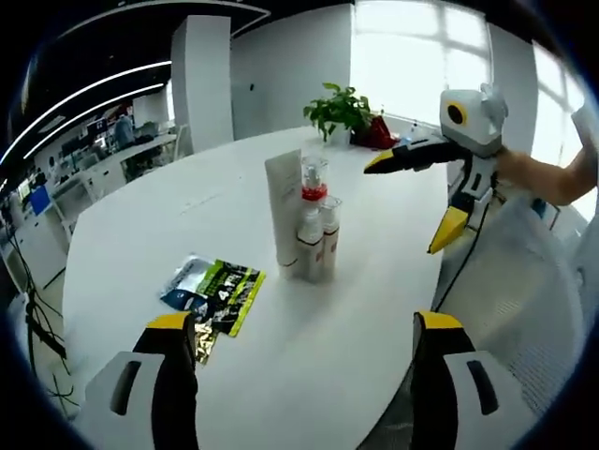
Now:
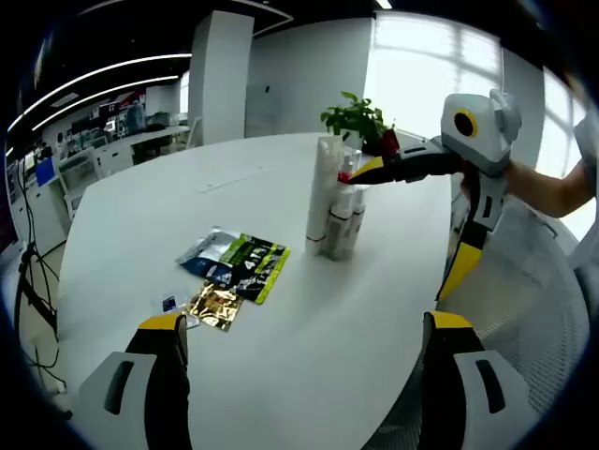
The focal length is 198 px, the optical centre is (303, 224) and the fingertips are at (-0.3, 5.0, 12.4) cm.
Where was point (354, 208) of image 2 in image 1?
[324, 229]
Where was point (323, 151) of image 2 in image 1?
[278, 172]
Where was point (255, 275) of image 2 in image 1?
[228, 306]
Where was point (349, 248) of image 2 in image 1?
[328, 267]
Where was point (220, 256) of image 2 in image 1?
[197, 287]
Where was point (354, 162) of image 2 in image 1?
[320, 175]
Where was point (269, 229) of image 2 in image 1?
[244, 251]
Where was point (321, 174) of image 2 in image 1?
[280, 198]
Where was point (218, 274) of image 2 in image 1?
[195, 306]
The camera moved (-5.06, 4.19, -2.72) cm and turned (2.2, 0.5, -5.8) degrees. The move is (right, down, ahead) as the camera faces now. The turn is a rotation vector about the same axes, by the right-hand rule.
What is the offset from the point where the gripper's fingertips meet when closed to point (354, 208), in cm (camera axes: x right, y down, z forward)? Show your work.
In image 1: (324, 229)
Lens distortion: small
Without the rotation = (324, 229) rotated by (-2.2, -0.5, 5.8) degrees = (321, 239)
Shift in x = 321 − 354 = -33 px
Pixels from centre = 321 − 303 = 18 px
Depth = (focal length × move right − pixels from centre × move ahead) / shift = (198 × (-5.06) − 18 × (-2.72)) / (-33) = (-1001.88 − (-48.96)) / (-33) = -952.92 / (-33) = 28.9 cm
Right of the camera ≈ 7.6 cm
Down from the camera ≈ -2.4 cm
Offset = (right, down, depth) − fingertips = (7.6, -2.4, 28.9) − (-0.3, 5.0, 12.4) = (7.9, -7.4, 16.5) cm
If I closed now, would that point be between the fingertips? no
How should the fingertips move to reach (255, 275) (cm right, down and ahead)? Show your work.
In image 1: (228, 306)
Lens distortion: too large to triangulate
Depth ≈ 27.5 cm
Right of the camera ≈ -7.0 cm
Down from the camera ≈ 7.3 cm
Offset = (right, down, depth) − fingertips = (-7.0, 7.3, 27.5) − (-0.3, 5.0, 12.4) = (-6.7, 2.3, 15.1) cm
If I closed now, would that point be between the fingertips? no
